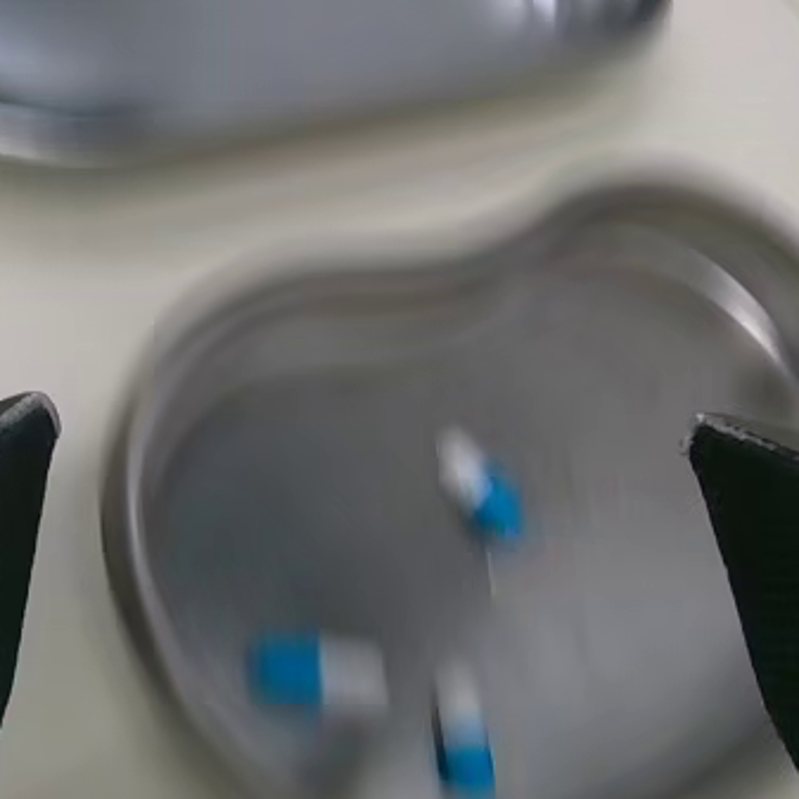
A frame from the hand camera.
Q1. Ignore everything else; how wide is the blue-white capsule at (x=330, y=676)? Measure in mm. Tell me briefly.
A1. 13 mm, roughly.

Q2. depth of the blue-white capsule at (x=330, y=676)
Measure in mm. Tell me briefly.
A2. About 158 mm.

